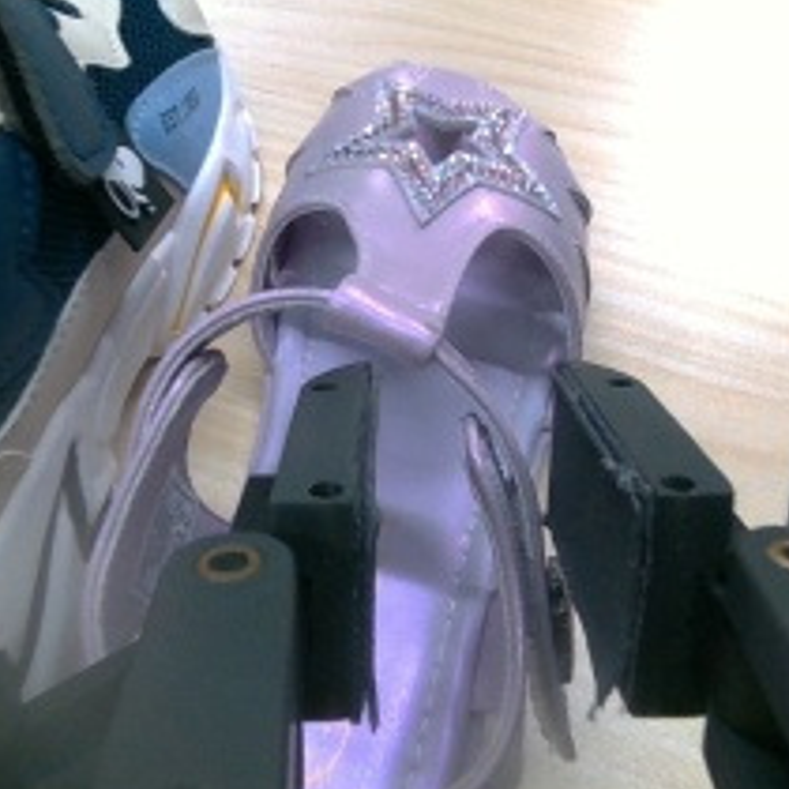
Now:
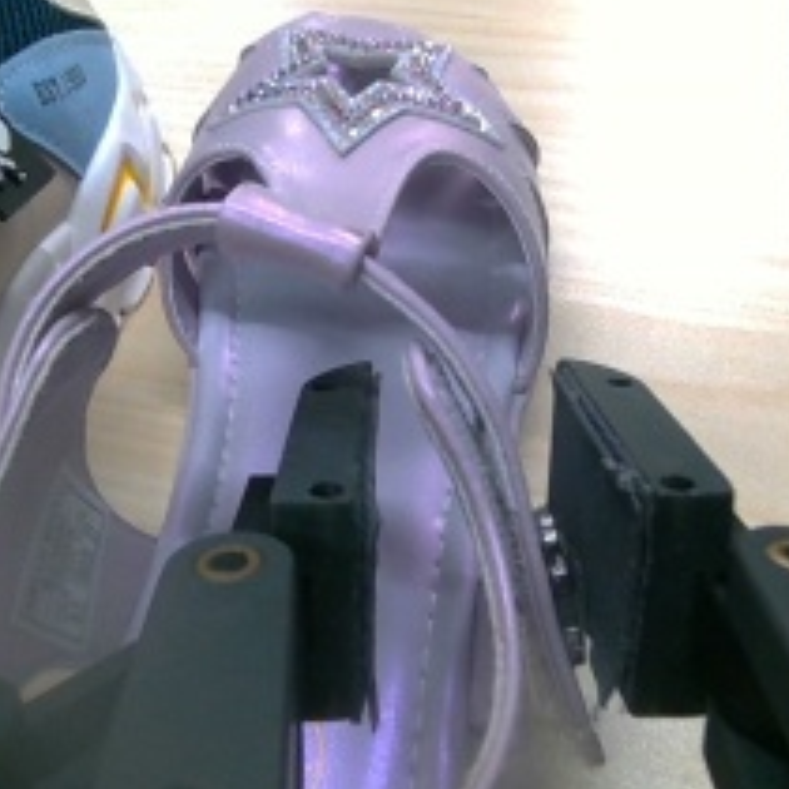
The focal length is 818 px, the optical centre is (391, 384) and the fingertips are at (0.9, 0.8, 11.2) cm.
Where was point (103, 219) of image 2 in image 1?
[202, 229]
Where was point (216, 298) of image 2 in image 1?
[292, 315]
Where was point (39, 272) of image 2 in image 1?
[149, 278]
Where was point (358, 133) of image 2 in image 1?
[437, 204]
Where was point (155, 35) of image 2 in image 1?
[250, 31]
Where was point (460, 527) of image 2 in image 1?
[482, 543]
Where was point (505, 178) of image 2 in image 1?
[558, 251]
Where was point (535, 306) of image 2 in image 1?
[569, 351]
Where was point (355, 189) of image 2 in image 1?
[430, 263]
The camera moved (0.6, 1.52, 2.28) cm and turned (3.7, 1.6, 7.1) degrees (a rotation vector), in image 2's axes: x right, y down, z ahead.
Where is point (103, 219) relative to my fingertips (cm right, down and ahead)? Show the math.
Same point in image 1: (202, 229)
Lens distortion: small
Corrected for the turn = (202, 229) rotated by (-3.7, -1.6, -7.1) degrees = (165, 308)
Parallax in y = 308 − 219 = 89 px
Pixels from centre = 308 − 384 = -76 px
Depth = (focal length × move down − pixels from centre × move ahead) ÷ parallax = (818 × 1.52 − (-76) × 2.28) ÷ 89 = (1243.36 − (-173.28)) ÷ 89 = 1416.64 ÷ 89 = 15.9 cm
Right of the camera = (x − centre x) × depth ÷ focal length = (103 − 391) × 15.9 ÷ 818 = -5.6 cm
Down from the camera = (y − centre y) × depth ÷ focal length = (219 − 384) × 15.9 ÷ 818 = -3.2 cm
From the fingertips = (right, down, depth) − fingertips = (-5.6, -3.2, 15.9) − (0.9, 0.8, 11.2) = (-6.5, -4.0, 4.7) cm
Would the fingertips close on that exact spot? no
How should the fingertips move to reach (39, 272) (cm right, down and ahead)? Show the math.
Same point in image 1: (149, 278)
Lens distortion: small
Corrected for the turn = (149, 278) rotated by (-3.7, -1.6, -7.1) degrees = (117, 363)
Parallax in y = 363 − 272 = 91 px
Pixels from centre = 363 − 384 = -21 px
Depth = (focal length × move down − pixels from centre × move ahead) ÷ parallax = (818 × 1.52 − (-21) × 2.28) ÷ 91 = (1243.36 − (-47.88)) ÷ 91 = 1291.24 ÷ 91 = 14.2 cm
Right of the camera = (x − centre x) × depth ÷ focal length = (39 − 391) × 14.2 ÷ 818 = -6.1 cm
Down from the camera = (y − centre y) × depth ÷ focal length = (272 − 384) × 14.2 ÷ 818 = -1.9 cm
From the fingertips = (right, down, depth) − fingertips = (-6.1, -1.9, 14.2) − (0.9, 0.8, 11.2) = (-7.0, -2.7, 3.0) cm
Would the fingertips close on that exact spot? no
